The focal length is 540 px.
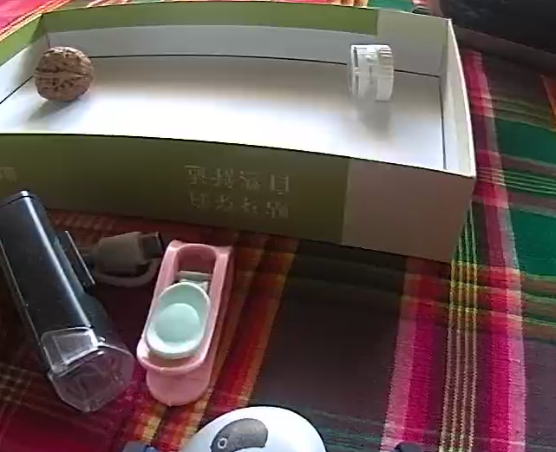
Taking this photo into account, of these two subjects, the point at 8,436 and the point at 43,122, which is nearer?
the point at 8,436

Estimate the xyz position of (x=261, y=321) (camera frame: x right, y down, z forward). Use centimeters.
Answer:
(-0.5, 2.8, 15.4)

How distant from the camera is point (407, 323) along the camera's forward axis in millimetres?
152

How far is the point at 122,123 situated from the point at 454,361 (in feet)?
0.587

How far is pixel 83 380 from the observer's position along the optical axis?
0.387ft

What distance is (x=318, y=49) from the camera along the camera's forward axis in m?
0.278

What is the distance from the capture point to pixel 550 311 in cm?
15.5

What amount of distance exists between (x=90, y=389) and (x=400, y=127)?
170mm

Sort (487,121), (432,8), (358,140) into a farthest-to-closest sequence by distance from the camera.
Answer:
1. (432,8)
2. (487,121)
3. (358,140)

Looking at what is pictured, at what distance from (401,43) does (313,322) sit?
17.5cm

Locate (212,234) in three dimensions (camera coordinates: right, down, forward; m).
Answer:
(-0.022, 0.003, 0.181)

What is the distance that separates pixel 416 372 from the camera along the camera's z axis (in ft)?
0.456

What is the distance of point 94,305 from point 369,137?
14.2 centimetres

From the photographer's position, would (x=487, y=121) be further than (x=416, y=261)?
Yes

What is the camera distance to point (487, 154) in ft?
0.728

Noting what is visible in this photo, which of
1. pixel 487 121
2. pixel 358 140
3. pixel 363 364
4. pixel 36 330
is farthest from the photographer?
pixel 487 121

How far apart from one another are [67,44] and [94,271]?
20.6 cm

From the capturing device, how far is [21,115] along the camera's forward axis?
25.7 cm

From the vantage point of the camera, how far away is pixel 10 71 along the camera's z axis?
0.274m

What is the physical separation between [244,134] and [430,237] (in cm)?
9.8

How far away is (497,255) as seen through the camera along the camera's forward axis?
0.569ft

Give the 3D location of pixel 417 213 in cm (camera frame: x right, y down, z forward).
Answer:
(4.2, -0.4, 16.0)
